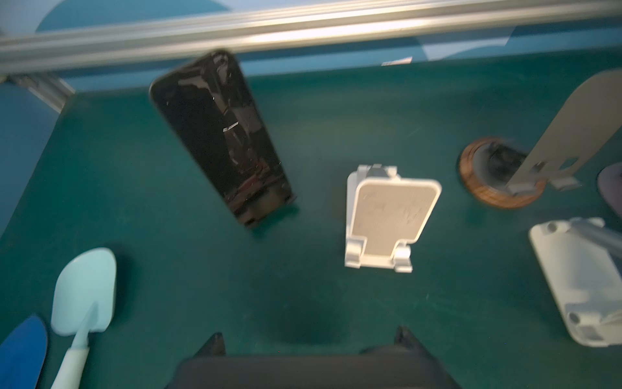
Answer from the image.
Could you check which is nearer to the camera, pixel (497, 32) or pixel (492, 238)? Answer: pixel (492, 238)
I'd like the distance from the camera to pixel (49, 126). (in cm) Answer: around 36.5 centimeters
Please tell me the depth of pixel (470, 344) as seen from the camera. (in cm) Answer: around 21.1 centimeters
Estimate the distance between the camera and pixel (198, 12). (in cm) Answer: around 29.0 centimeters
Which one is closer up, pixel (401, 11) or pixel (380, 180)? Answer: pixel (380, 180)
